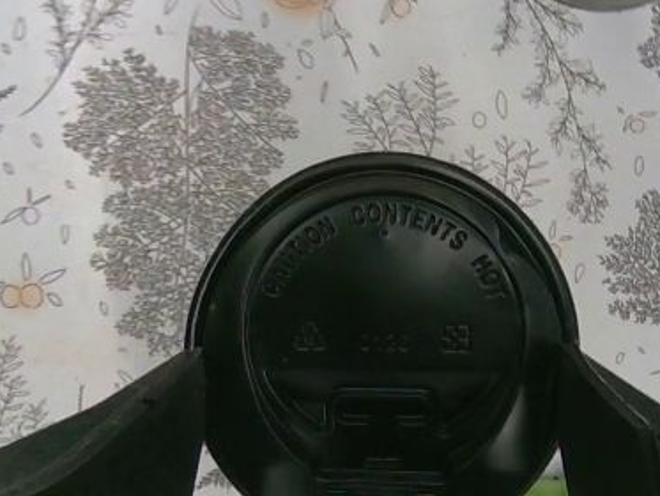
What's the depth to the point at x=306, y=255, in centimetres? Leave out the unit. 14.7
What is the depth value of the point at x=25, y=170, in centimetres? Leave out the unit. 28.4
If I'm looking through this camera, how far away is the point at x=414, y=199, in centimetres? Leave out the unit. 14.7
Looking at this photo, what's the depth of the point at x=471, y=123, in centimetres? Leave out the unit. 28.2
Roughly how far is the point at x=306, y=255 from the point at x=414, y=199 in the actual scene, in centimetres? Leave out the unit. 2.6
Tell me how far into the scene the point at x=471, y=117 sits, measured from the camera. Report lengths in centimetres. Leave out the unit. 28.2
What depth does the camera see the point at x=216, y=339 at, in centimetres? Leave out the unit. 14.9
Depth to the point at x=517, y=153, please. Report lengths in centimetres. Leave out the unit. 28.2
